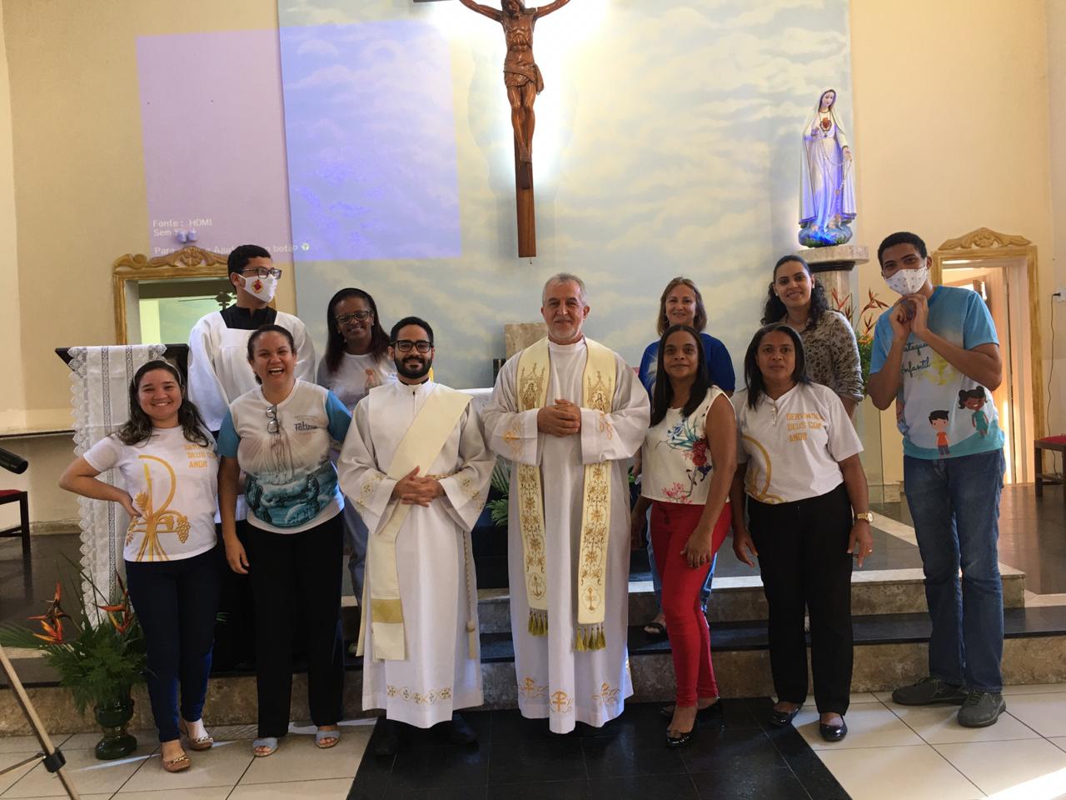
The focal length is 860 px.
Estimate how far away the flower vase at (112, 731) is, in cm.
297.1
